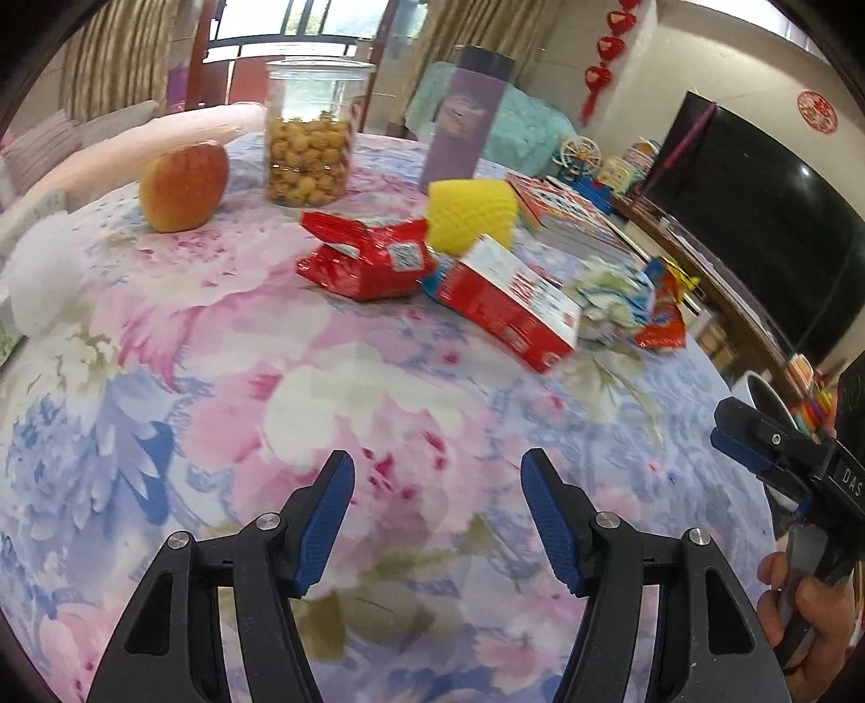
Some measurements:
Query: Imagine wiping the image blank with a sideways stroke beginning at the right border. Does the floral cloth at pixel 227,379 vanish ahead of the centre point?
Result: no
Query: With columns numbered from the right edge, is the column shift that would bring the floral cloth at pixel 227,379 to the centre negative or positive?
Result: negative
